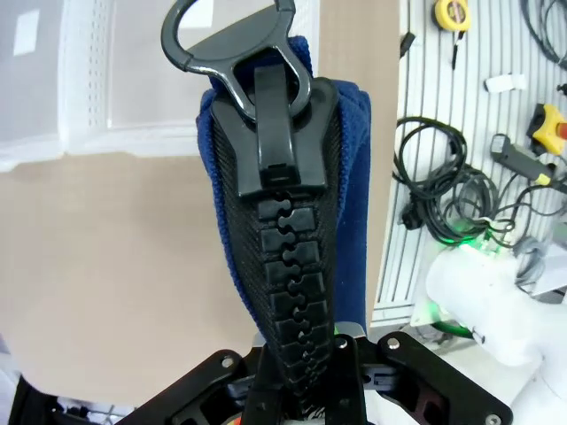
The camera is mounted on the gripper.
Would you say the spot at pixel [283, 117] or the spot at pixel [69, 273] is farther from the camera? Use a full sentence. Of the spot at pixel [283, 117] and the spot at pixel [69, 273], the one sitting further away is the spot at pixel [69, 273].
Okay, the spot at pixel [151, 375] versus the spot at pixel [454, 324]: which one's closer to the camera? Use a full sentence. Looking at the spot at pixel [151, 375] and the spot at pixel [454, 324], what sits nearer the lens is the spot at pixel [151, 375].
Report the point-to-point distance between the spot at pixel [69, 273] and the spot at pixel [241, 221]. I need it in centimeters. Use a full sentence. distance from the spot at pixel [69, 273] to the spot at pixel [241, 221] is roughly 37.4 cm
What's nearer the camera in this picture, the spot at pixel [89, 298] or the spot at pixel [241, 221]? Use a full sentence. Looking at the spot at pixel [89, 298] and the spot at pixel [241, 221], the camera sits closer to the spot at pixel [241, 221].
